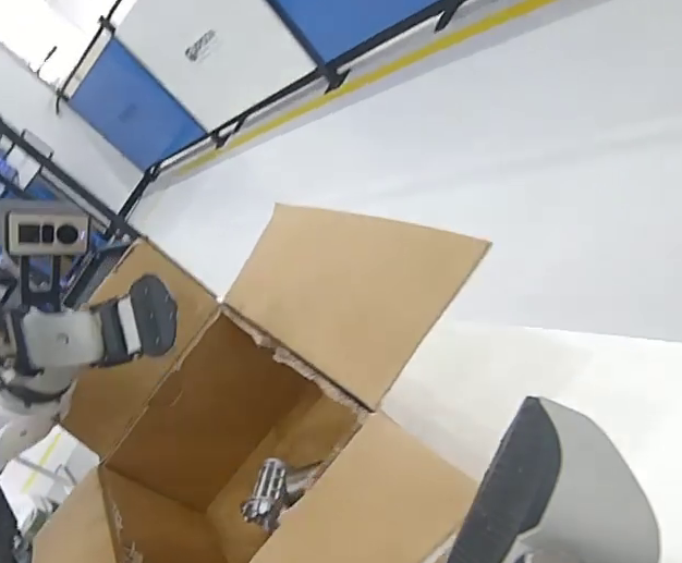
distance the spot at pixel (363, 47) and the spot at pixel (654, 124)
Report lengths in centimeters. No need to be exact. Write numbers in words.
one hundred eighty-eight centimetres
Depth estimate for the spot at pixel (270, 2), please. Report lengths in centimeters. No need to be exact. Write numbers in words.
three hundred one centimetres
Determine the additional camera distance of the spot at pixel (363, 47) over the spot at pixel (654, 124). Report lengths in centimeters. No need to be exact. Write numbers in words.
one hundred fifty-five centimetres
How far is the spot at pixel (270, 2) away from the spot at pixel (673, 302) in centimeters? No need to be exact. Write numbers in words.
two hundred sixty-three centimetres
